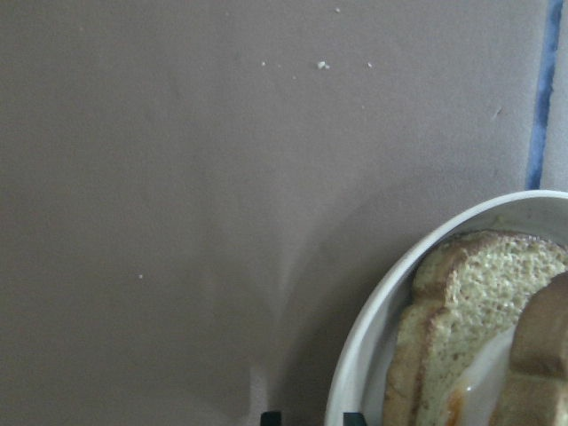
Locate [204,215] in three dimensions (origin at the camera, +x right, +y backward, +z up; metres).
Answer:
(-0.031, -0.159, 0.000)

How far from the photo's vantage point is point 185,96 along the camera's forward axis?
155 mm

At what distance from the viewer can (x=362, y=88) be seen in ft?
0.587

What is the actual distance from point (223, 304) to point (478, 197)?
13.4 cm

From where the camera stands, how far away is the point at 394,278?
0.537 feet

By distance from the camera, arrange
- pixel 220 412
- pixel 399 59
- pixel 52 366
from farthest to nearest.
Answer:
pixel 399 59 → pixel 220 412 → pixel 52 366

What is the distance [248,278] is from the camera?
0.166 meters

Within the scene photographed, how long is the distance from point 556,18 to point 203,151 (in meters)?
0.199

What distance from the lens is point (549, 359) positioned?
4.95 inches

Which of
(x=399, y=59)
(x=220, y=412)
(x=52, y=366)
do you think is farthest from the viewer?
(x=399, y=59)

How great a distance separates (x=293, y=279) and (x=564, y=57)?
188mm

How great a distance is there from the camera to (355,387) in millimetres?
167

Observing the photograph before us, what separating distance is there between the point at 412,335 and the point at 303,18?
135mm

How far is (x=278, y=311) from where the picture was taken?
170 millimetres

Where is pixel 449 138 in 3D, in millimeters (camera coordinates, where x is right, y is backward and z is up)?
(78, -195, 36)

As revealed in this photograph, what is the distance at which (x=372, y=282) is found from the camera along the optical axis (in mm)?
184

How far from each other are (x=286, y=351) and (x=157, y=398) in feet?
0.174

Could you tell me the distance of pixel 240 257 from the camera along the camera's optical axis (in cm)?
16.4

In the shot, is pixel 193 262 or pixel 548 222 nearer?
pixel 193 262

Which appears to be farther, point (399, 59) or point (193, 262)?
point (399, 59)

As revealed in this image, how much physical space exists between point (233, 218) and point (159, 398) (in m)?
0.074

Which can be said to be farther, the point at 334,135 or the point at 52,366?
the point at 334,135

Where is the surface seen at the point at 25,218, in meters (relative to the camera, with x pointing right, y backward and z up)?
(-0.088, -0.139, -0.001)
